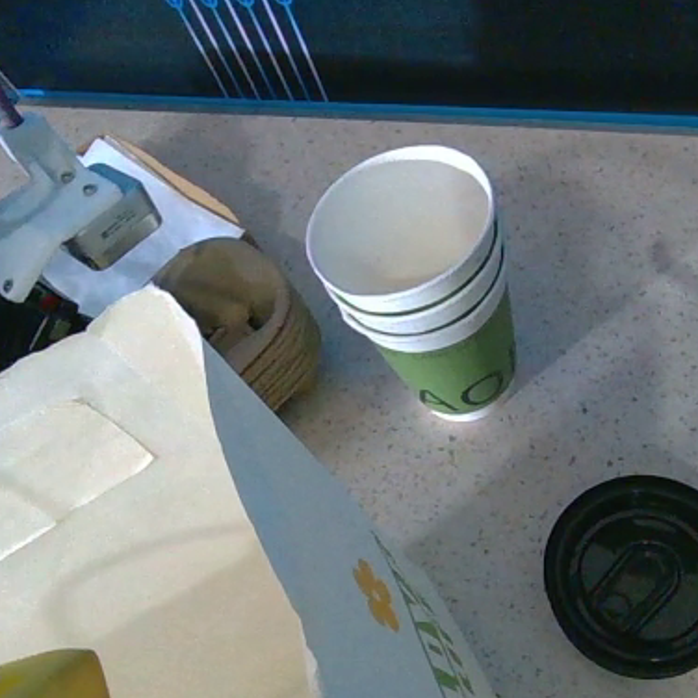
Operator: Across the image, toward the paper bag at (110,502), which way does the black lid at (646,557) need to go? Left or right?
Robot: Left.
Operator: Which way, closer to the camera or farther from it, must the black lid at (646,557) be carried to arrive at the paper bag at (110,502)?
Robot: Closer.
